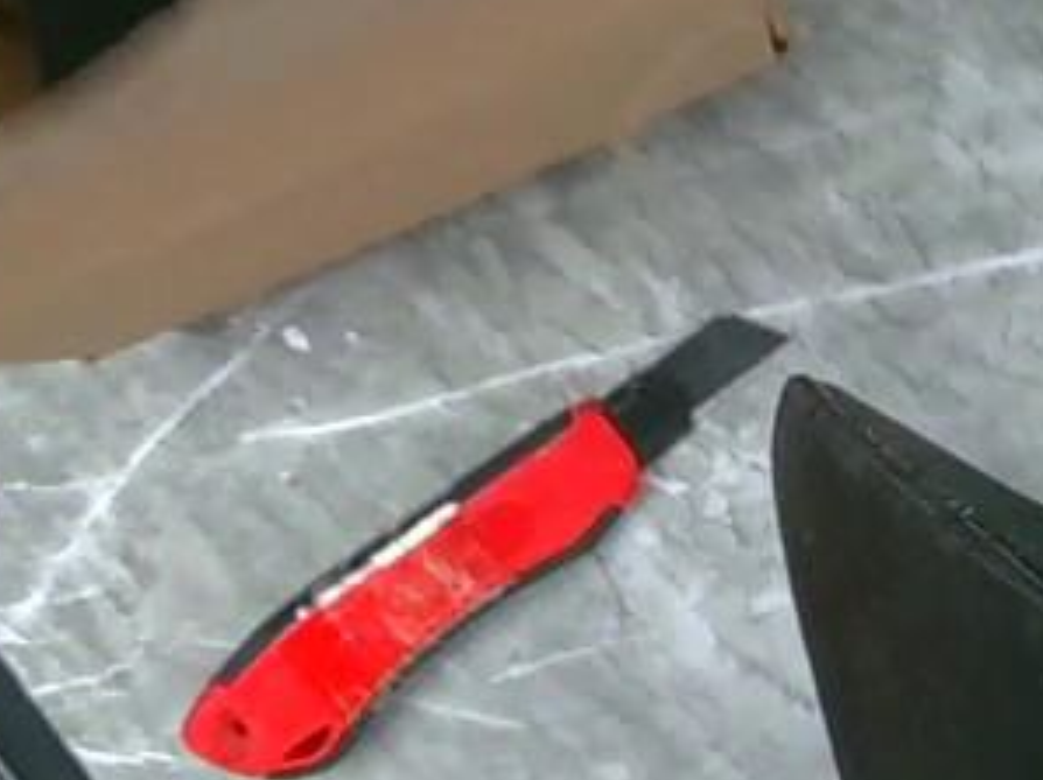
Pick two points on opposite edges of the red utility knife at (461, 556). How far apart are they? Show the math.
Actual span: about 18.3 cm
Opposite edges: (210, 765), (745, 320)
Apparent span = sqrt((745 - 210)^2 + (765 - 320)^2) = 696 px
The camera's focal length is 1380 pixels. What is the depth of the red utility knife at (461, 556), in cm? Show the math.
Distance from the camera = focal length * actual span / apparent span = 1380 * 18.3 / 696 = 36.3 cm
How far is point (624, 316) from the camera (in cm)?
35.2
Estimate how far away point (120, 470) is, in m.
0.388
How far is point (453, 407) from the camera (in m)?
0.365
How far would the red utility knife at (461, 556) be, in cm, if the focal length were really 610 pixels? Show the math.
Distance from the camera = focal length * actual span / apparent span = 610 * 18.3 / 696 = 16.0 cm
